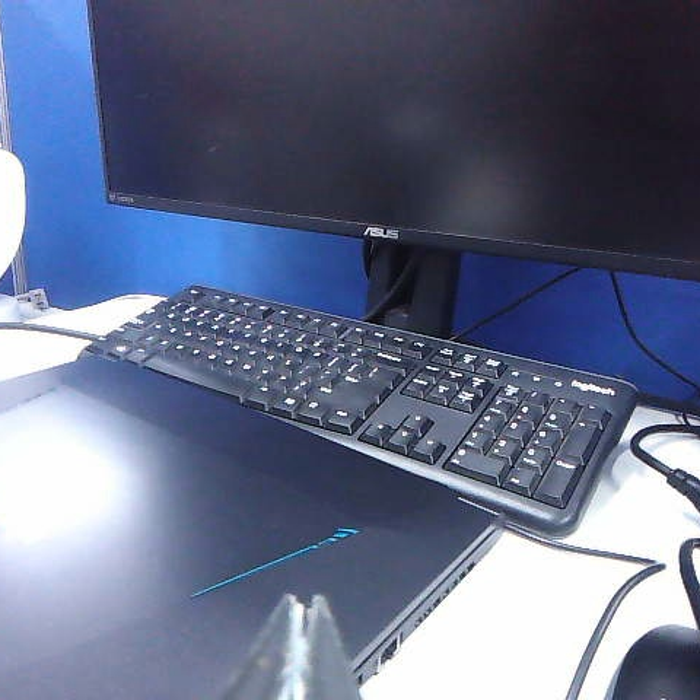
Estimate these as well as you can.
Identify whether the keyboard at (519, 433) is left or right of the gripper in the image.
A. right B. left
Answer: A
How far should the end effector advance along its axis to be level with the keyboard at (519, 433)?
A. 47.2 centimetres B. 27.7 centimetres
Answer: B
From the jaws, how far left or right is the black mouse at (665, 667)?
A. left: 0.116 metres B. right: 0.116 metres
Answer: B
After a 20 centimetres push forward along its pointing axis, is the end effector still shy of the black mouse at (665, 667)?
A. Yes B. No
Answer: B
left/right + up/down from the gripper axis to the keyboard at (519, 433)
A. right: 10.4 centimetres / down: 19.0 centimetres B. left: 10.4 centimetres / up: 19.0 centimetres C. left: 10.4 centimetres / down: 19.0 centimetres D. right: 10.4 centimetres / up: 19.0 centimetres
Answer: A
